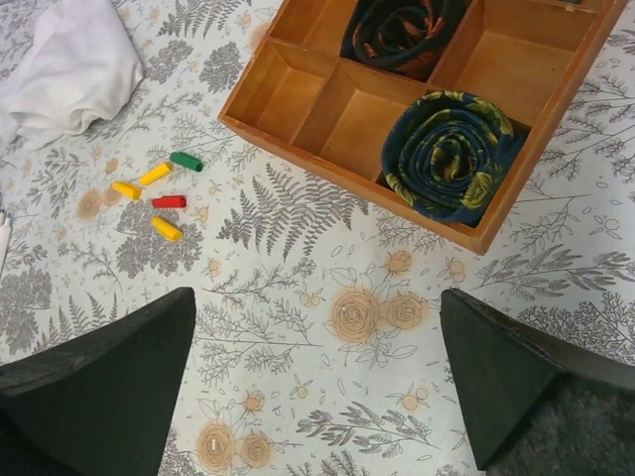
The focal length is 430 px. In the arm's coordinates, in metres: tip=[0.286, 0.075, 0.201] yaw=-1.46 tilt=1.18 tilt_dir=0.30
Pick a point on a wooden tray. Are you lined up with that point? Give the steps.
Wooden tray: at (314, 106)
Going straight down, the gripper lands at: (428, 326)
Error right in the picture: about -0.077 m
Error up in the picture: about 0.180 m
Picture right, in the arm's axes = (cos(yaw), sin(yaw)) = (cos(-1.46), sin(-1.46)) = (0.111, -0.994)
Picture up, in the arm's axes = (-sin(yaw), cos(yaw)) = (0.994, 0.111)
Move = error right * picture right + error up * picture up = -0.077 * (0.111, -0.994) + 0.180 * (0.994, 0.111) = (0.170, 0.097) m
Goal = tip + move = (0.286, 0.075) + (0.170, 0.097) = (0.456, 0.172) m
Distance to move = sqrt(0.170^2 + 0.097^2) = 0.196 m
Lined up (within 0.02 m)? 0.196 >= 0.02, so no
